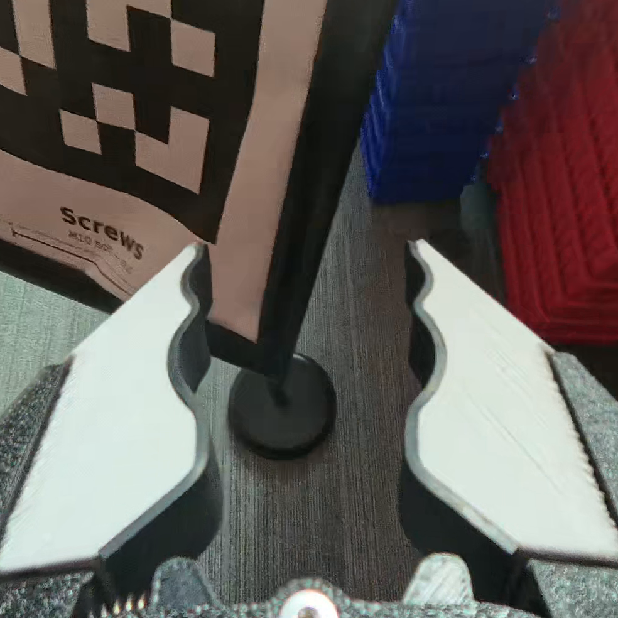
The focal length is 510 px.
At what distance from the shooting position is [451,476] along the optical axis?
7.2cm

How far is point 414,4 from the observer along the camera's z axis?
2.573 ft

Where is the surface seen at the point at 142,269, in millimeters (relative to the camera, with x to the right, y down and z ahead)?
(-94, -23, 286)

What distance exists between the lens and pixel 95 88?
0.234m

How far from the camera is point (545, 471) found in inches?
2.86

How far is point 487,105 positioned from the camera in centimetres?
101.2

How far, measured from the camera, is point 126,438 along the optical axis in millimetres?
77

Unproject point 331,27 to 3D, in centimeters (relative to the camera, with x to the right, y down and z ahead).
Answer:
(0.8, -10.6, 18.8)

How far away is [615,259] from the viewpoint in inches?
30.89

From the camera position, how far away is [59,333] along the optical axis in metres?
1.232

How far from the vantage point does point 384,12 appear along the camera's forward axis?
0.180 m
